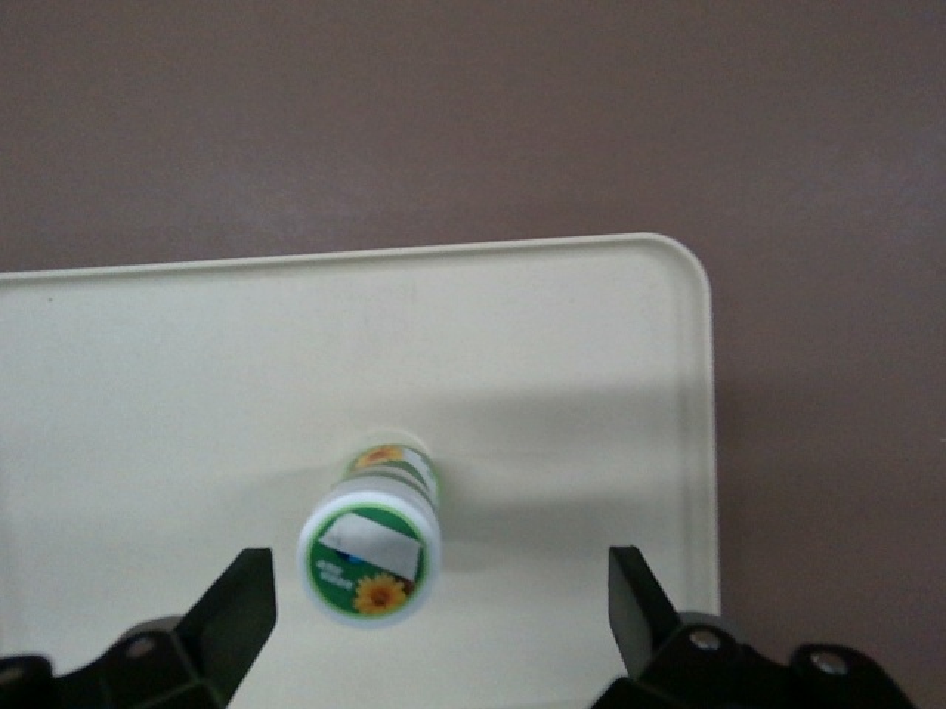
The Euclidean distance from the gripper fingertips to the green gum at column 371, row 544 is 6.8 centimeters.
Along the tool axis, the tray at column 621, row 370 sits beyond the tool tip by 15.2 centimeters.
The horizontal and vertical correction to target the tray at column 621, row 370 is 8.4 centimeters right and 2.6 centimeters up.
